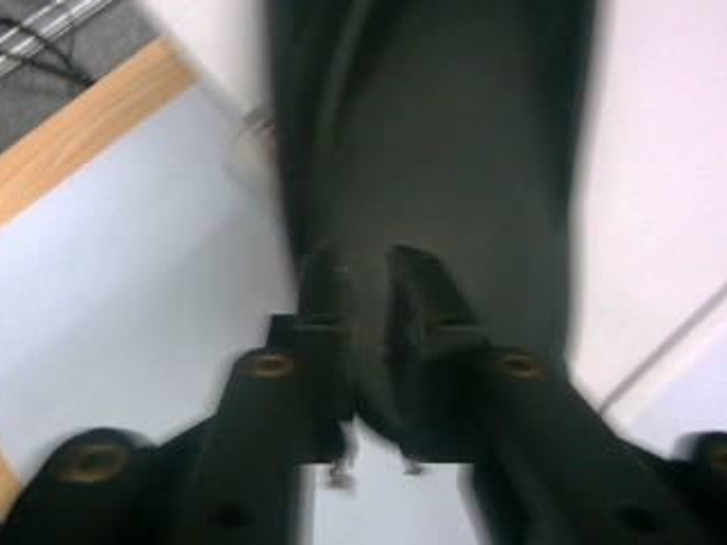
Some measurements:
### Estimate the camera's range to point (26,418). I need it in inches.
12.7 in

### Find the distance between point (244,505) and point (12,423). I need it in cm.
36.6 cm

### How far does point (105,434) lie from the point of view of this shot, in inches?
2.4 in

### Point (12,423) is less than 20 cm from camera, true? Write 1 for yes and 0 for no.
0

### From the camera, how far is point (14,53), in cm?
99.9 cm

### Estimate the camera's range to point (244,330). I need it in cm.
34.2 cm

